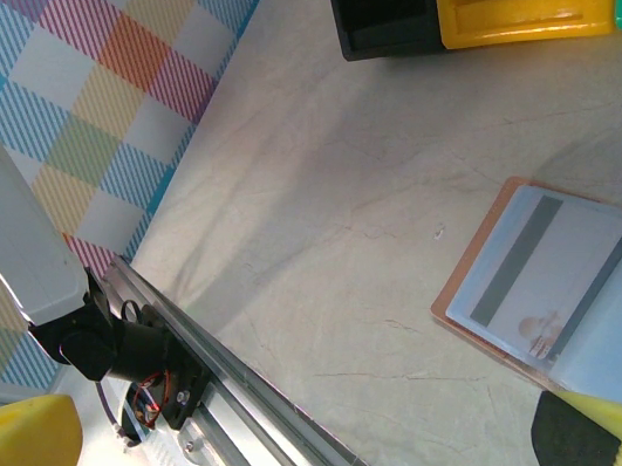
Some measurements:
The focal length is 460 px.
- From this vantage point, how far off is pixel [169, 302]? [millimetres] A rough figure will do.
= 577
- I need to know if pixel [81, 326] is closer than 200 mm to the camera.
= No
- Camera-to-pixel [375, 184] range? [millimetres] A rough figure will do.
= 399
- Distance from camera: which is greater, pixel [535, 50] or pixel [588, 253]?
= pixel [535, 50]
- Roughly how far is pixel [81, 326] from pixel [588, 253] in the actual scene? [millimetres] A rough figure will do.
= 416
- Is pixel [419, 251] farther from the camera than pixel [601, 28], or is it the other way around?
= pixel [419, 251]
